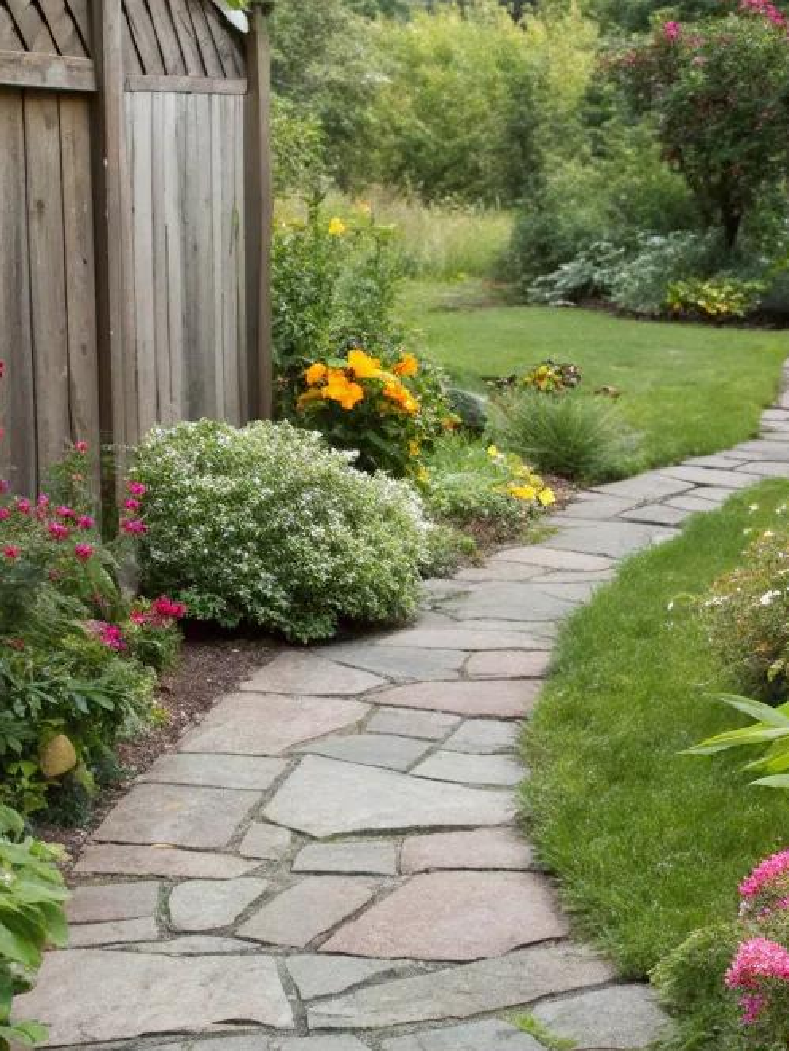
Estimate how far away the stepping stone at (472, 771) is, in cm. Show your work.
Edges: (411, 769), (520, 780)
Real size ≈ 28.1 cm
Size in the image = sqrt((520 - 411)^2 + (780 - 769)^2) = 110 px
Focal length ≈ 1760 px
Depth = focal length * real size / size in the image = 1760 * 28.1 / 110 = 449.6 cm
